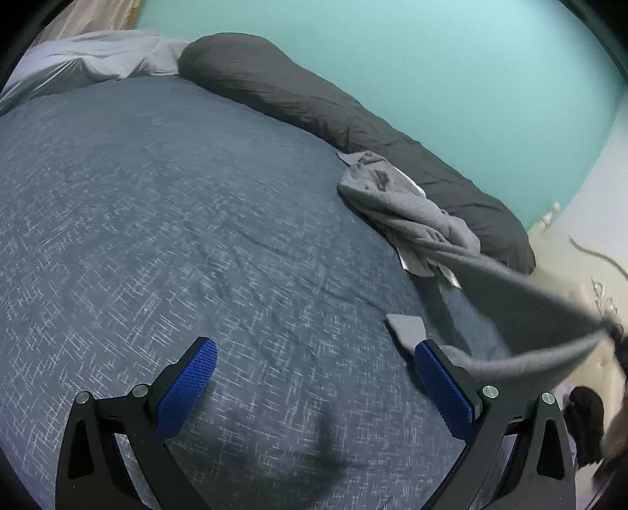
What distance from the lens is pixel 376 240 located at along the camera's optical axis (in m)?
0.451

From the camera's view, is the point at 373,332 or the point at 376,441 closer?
the point at 376,441

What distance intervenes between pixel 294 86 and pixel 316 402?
0.831 meters

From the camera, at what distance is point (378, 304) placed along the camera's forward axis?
0.322 metres

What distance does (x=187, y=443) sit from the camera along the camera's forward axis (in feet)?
0.374

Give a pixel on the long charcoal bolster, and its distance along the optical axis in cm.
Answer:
(326,114), 65.1 cm

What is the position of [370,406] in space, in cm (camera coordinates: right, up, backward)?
(5.6, -13.8, -20.8)

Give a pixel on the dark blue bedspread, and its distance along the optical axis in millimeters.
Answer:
[177,220], 232 millimeters

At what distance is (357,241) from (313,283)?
6.23 inches

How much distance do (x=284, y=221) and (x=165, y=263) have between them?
181 mm

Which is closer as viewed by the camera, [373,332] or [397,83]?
[373,332]

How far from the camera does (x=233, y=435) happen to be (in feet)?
0.443

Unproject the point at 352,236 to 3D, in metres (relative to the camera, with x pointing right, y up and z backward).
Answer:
(0.065, 0.054, -0.408)

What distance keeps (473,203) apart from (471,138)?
1.186 feet

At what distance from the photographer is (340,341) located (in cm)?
24.5

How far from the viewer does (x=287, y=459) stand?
0.141 meters

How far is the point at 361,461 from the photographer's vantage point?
0.534 ft

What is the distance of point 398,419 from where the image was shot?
211 mm

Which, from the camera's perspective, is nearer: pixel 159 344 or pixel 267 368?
pixel 159 344
